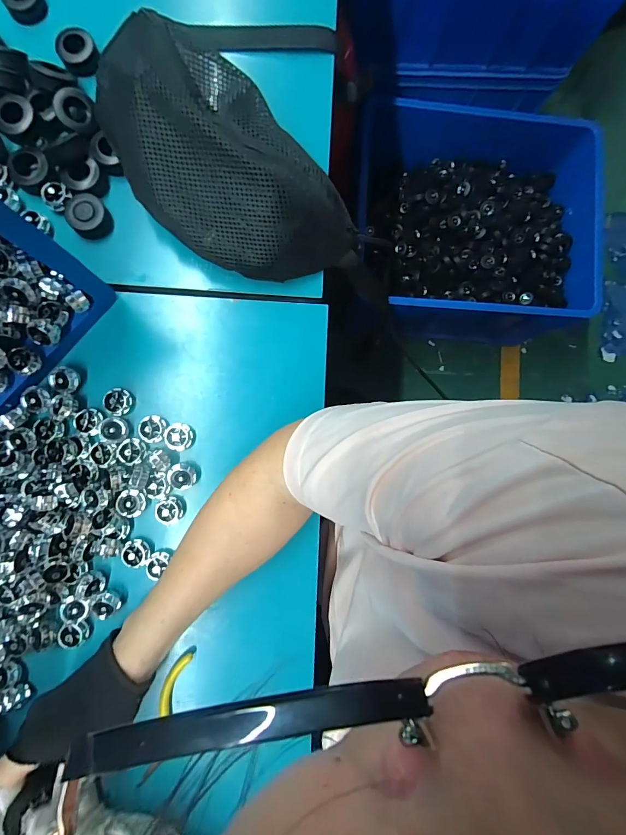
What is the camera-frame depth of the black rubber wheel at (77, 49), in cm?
36.3
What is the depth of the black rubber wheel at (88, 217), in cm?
35.8
